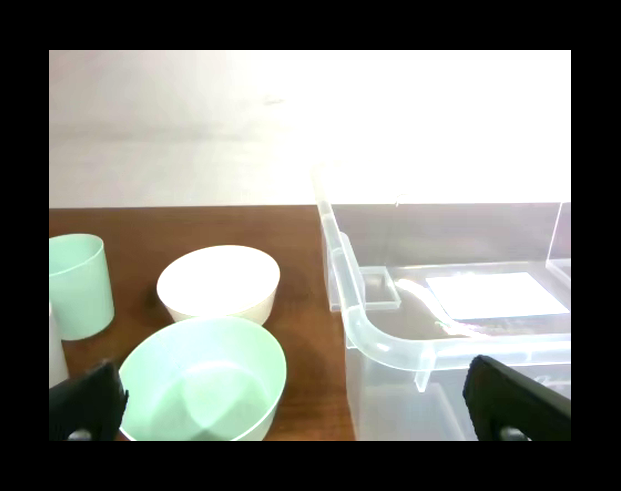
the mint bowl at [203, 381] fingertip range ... 0.231 metres
